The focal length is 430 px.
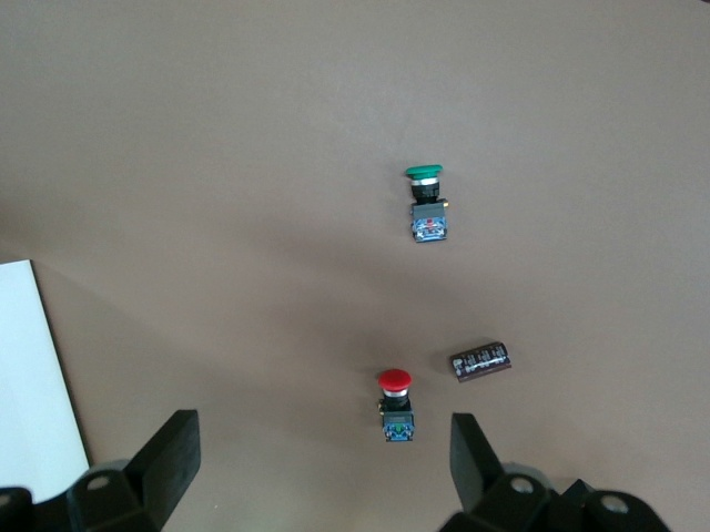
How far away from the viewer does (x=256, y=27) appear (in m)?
0.45

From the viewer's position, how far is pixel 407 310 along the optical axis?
0.50 m

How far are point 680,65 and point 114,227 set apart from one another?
636mm

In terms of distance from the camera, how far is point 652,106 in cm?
43.6

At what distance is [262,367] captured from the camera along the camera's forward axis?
52.7cm

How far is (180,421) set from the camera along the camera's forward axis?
0.14 meters

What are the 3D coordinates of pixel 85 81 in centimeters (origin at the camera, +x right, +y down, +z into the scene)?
(-30.3, -20.8, 47.4)

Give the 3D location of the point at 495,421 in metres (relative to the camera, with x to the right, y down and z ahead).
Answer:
(0.167, 0.187, 0.518)

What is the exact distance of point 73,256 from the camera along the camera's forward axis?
0.52 meters

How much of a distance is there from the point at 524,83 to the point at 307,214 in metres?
0.27

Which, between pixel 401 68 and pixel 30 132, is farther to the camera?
pixel 30 132

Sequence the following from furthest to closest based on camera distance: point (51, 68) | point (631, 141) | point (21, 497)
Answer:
point (51, 68) → point (631, 141) → point (21, 497)

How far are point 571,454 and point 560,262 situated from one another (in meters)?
0.24

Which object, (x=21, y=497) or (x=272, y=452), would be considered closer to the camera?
(x=21, y=497)

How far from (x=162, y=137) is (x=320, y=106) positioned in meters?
0.18

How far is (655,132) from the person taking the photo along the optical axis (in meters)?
0.44

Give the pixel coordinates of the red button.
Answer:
(396, 405)

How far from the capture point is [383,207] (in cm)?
47.7
